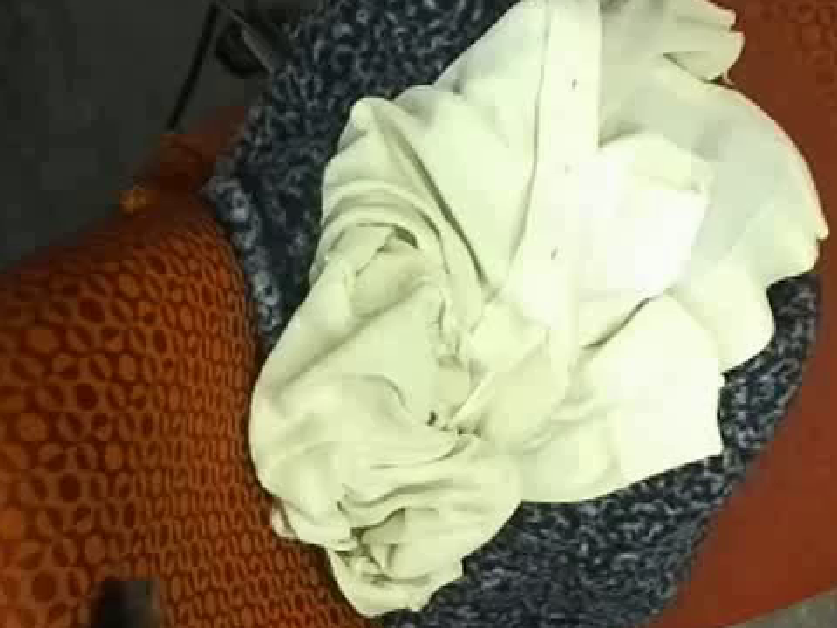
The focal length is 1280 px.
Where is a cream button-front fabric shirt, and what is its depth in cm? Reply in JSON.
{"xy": [572, 213], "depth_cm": 69.6}
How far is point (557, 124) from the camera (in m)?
0.696
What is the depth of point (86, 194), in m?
1.422
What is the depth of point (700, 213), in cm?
71.9
